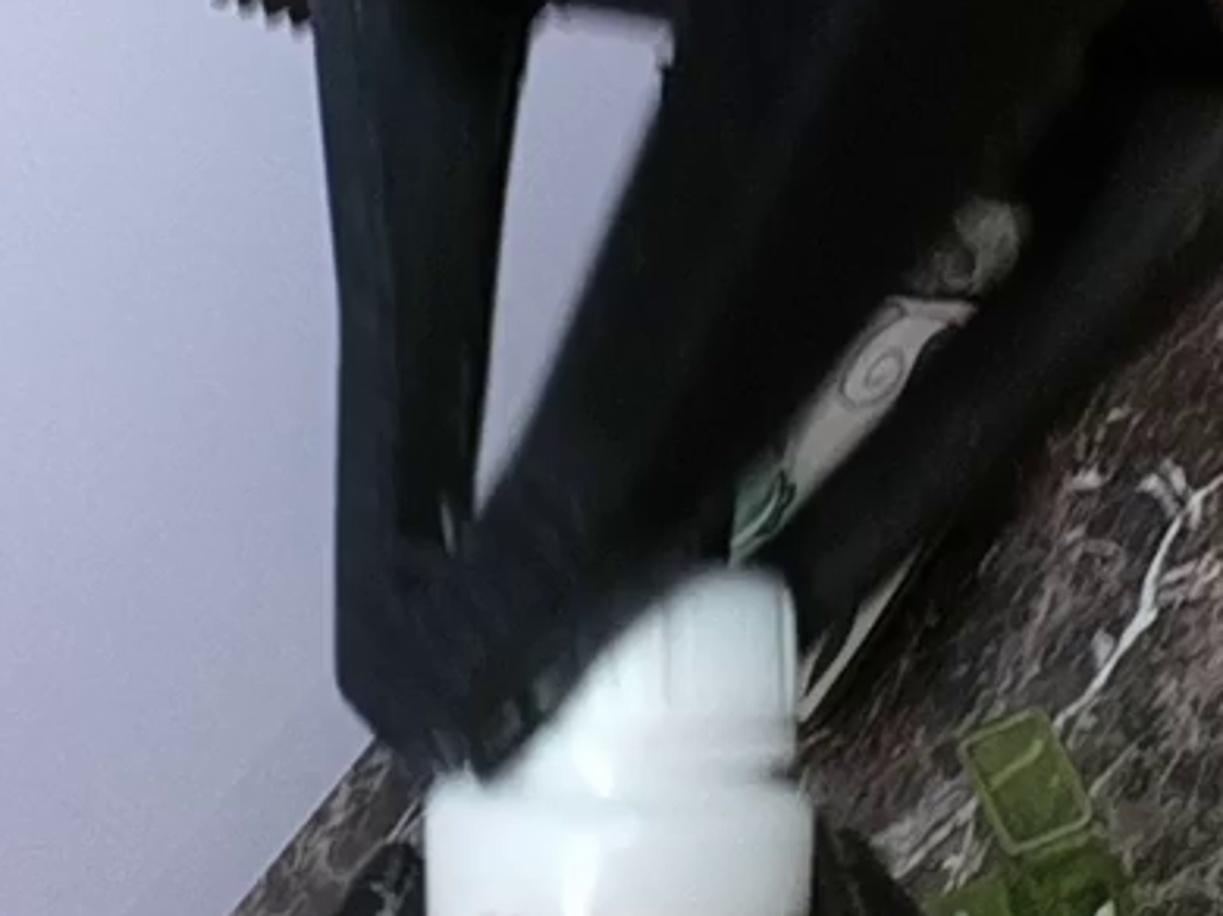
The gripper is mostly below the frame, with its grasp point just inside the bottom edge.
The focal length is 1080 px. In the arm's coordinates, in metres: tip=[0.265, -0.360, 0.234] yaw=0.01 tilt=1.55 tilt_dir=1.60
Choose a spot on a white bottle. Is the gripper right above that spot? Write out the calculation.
White bottle: at (616, 886)
Spot straight below the gripper: (620, 883)
Offset right in the image ≈ 0.014 m
Offset up in the image ≈ -0.015 m
Image right, in the arm's axes = (cos(yaw), sin(yaw)) = (cos(0.01), sin(0.01)) = (1.000, 0.010)
Image up, in the arm's axes = (-sin(yaw), cos(yaw)) = (-0.010, 1.000)
Move = offset right × image right + offset up × image up = 0.014 × (1.000, 0.010) + (-0.015) × (-0.010, 1.000) = (0.014, -0.015) m
Goal = tip + move = (0.265, -0.360) + (0.014, -0.015) = (0.279, -0.375) m
Distance to move = √(0.014² + (-0.015)²) = 0.021 m
Lined up (within 0.02 m)? 0.021 ≥ 0.02, so no
